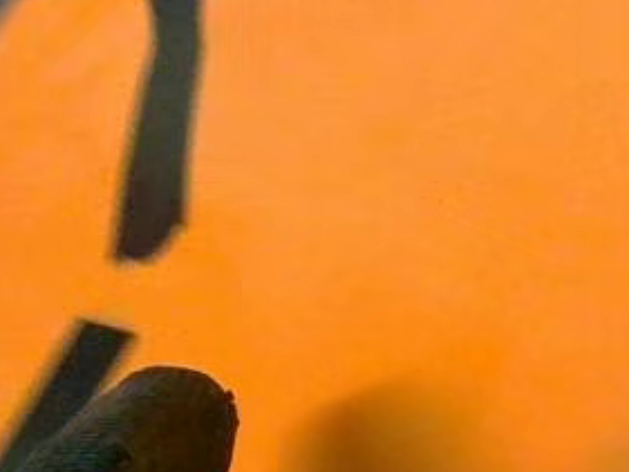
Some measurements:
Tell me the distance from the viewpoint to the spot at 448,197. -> ~13.0cm
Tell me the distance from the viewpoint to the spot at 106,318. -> ~16.6cm
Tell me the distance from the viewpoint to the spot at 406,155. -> ~14.1cm
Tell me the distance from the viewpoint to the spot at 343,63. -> ~16.4cm
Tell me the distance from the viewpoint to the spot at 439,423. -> ~11.0cm
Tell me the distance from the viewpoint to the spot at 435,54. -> ~15.0cm
